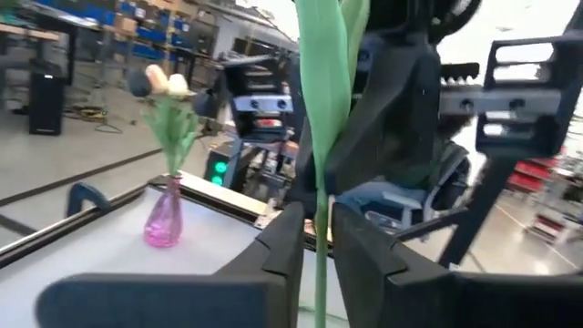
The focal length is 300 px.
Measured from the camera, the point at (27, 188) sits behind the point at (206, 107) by 153 cm.
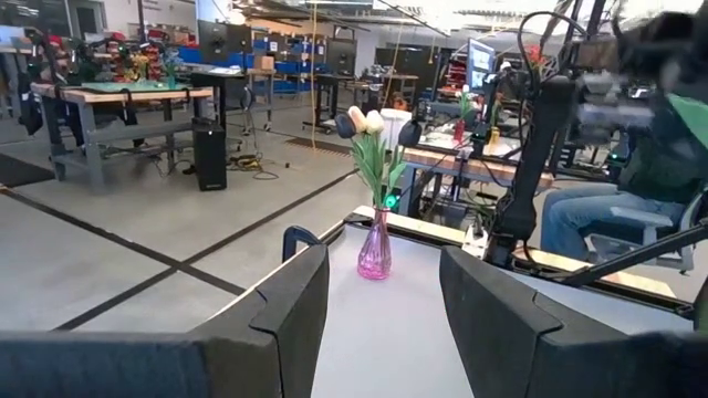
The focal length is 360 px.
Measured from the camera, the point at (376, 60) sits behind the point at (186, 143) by 138 cm.
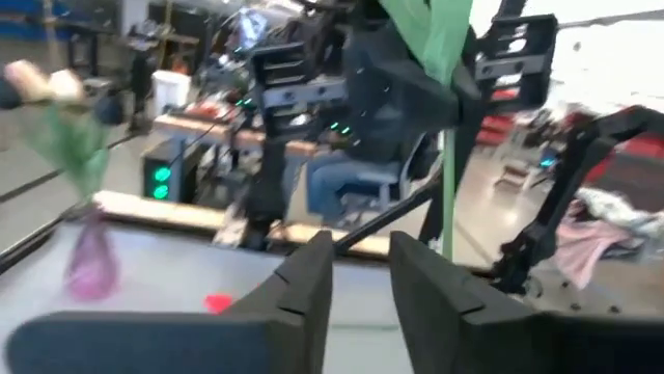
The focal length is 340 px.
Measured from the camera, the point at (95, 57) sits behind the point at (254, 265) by 402 cm.
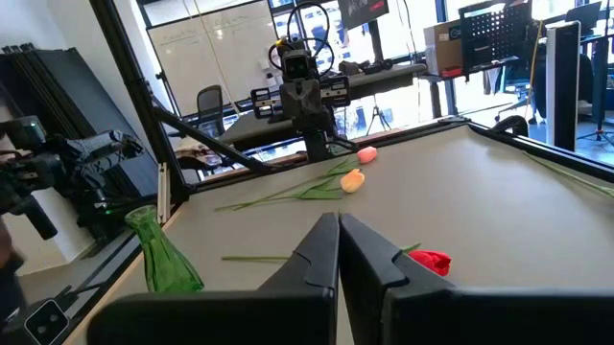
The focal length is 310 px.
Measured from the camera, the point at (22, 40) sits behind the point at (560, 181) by 220 cm.
